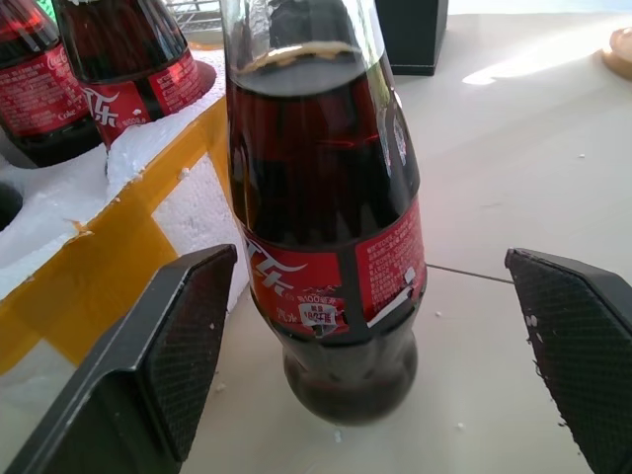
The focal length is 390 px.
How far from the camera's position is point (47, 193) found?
0.607 feet

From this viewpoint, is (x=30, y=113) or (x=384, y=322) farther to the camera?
(x=30, y=113)

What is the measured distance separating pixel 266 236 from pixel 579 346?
2.68 inches

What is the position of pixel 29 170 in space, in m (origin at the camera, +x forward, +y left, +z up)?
(0.199, 0.145, 0.034)

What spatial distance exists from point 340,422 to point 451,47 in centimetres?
40.9

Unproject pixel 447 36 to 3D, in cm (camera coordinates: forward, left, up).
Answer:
(44.4, -15.8, 23.0)

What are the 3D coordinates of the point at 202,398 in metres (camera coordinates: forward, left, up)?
(0.075, 0.021, -0.032)

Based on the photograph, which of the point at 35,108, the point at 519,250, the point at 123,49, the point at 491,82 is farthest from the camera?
the point at 491,82

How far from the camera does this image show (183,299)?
6.9cm

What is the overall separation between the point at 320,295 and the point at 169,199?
0.07m

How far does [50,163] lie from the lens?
0.20m

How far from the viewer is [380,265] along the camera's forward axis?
98mm

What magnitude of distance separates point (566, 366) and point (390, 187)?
2.01 inches

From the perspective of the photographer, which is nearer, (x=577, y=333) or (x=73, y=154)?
(x=577, y=333)

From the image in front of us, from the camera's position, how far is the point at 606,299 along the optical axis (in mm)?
67

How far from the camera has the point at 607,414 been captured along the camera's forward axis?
6.5 cm

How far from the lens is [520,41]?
411mm

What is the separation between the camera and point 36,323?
0.338ft

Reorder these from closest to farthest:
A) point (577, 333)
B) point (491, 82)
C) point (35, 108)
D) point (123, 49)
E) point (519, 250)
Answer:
point (577, 333)
point (519, 250)
point (123, 49)
point (35, 108)
point (491, 82)

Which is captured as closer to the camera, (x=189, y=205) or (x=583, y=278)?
(x=583, y=278)

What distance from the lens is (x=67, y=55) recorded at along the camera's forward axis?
149 mm

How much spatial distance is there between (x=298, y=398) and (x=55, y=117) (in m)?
0.18
